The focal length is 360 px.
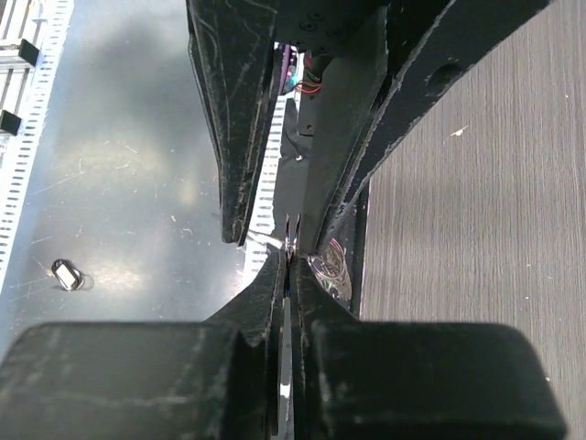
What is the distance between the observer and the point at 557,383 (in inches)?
13.76

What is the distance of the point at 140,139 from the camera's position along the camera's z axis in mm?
483

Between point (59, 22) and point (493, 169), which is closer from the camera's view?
point (493, 169)

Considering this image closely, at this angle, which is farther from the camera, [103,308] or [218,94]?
[103,308]

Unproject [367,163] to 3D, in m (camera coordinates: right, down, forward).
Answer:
(0.023, -0.017, 0.111)

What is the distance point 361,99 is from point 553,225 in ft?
1.256

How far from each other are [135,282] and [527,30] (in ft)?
1.873

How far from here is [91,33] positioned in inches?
21.10

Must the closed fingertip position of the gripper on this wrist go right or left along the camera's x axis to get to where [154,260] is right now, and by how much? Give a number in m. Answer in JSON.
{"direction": "left", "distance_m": 0.172}

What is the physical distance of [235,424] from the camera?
0.047 metres

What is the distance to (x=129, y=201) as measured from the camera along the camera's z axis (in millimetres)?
467

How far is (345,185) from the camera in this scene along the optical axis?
11.6 centimetres

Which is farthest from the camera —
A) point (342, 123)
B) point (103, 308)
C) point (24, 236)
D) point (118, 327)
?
point (24, 236)

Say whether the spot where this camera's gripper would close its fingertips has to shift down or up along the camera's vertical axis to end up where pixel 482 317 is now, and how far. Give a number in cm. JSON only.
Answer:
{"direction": "down", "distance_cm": 8.5}

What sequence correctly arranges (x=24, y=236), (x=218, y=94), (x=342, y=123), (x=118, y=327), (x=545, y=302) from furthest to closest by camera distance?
(x=24, y=236) > (x=545, y=302) > (x=342, y=123) > (x=218, y=94) > (x=118, y=327)

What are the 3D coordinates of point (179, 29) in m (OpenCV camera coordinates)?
(-0.166, -0.273, 0.511)

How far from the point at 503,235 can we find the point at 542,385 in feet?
1.344

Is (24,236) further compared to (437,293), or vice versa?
(24,236)

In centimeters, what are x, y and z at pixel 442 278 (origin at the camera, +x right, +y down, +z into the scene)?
(16.1, 6.4, 38.7)

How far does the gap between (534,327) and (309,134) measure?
0.325m

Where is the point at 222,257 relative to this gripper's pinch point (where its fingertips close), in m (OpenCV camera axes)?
(-0.085, 0.027, 0.285)

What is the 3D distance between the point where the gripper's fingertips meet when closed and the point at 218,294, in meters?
0.298

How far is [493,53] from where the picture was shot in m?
0.430

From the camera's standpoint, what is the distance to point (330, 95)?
13.0cm

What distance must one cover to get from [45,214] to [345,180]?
513 mm

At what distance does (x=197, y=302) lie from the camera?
42.7 cm

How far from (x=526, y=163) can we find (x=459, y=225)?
0.339 feet
